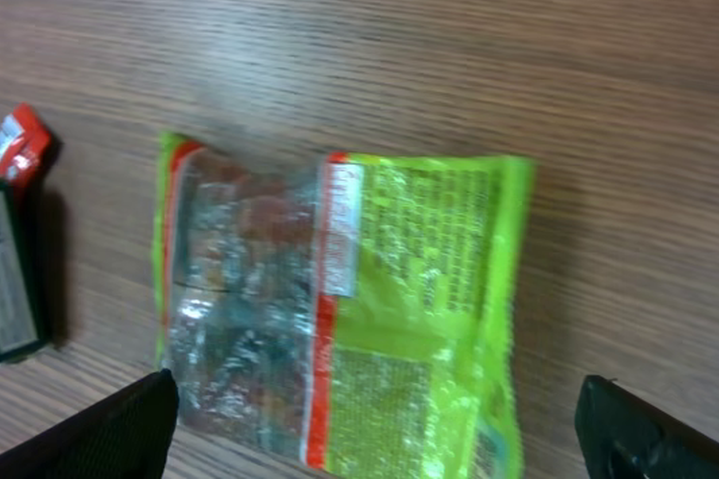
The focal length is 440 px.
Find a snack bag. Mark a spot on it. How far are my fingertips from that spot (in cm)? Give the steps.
Where the fingertips would meet: at (375, 395), depth ≈ 9.5 cm
Snack bag: at (336, 271), depth ≈ 16.2 cm
Forward = object depth − fingertip depth = 16.2 − 9.5 = 6.7 cm
Right of the fingertips ≈ -1.5 cm
Down from the fingertips ≈ -2.1 cm
Distance = √(forward² + right² + down²) = √(6.7² + (-1.5)² + (-2.1)²) = 7.2 cm
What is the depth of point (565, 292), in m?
0.163
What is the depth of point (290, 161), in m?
0.192
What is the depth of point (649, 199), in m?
0.152
